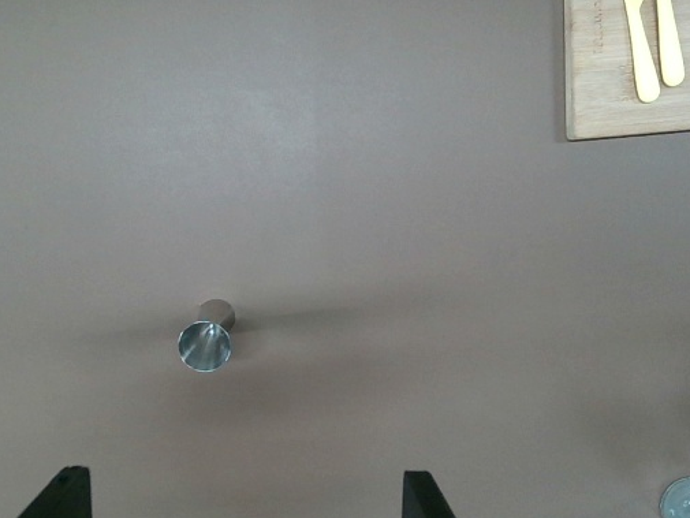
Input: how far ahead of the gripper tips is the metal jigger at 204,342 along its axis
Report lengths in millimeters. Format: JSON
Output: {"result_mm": 324}
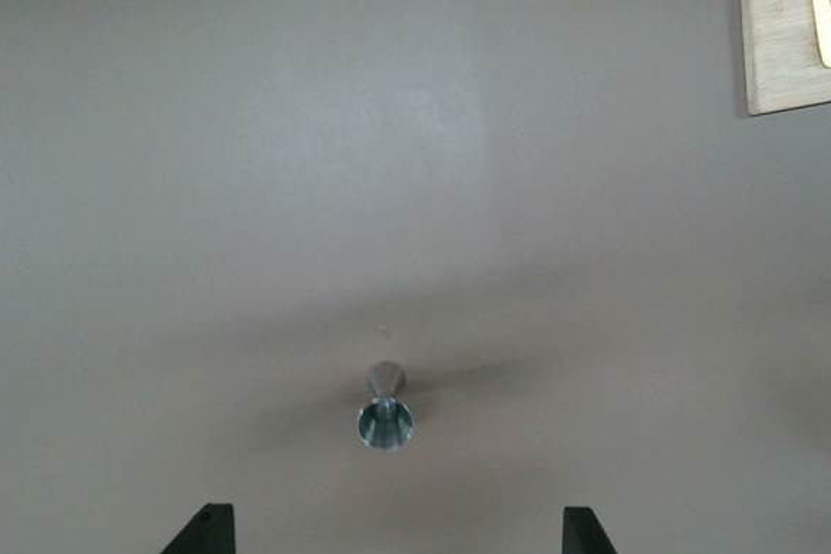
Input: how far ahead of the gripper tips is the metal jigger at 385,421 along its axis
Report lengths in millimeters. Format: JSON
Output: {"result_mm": 328}
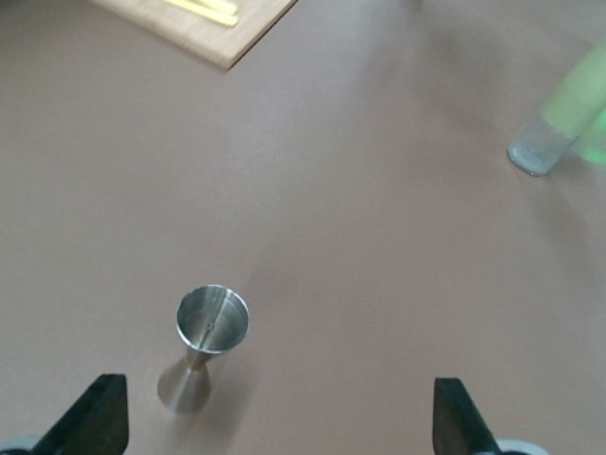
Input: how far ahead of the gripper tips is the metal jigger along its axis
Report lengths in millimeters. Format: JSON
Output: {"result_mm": 179}
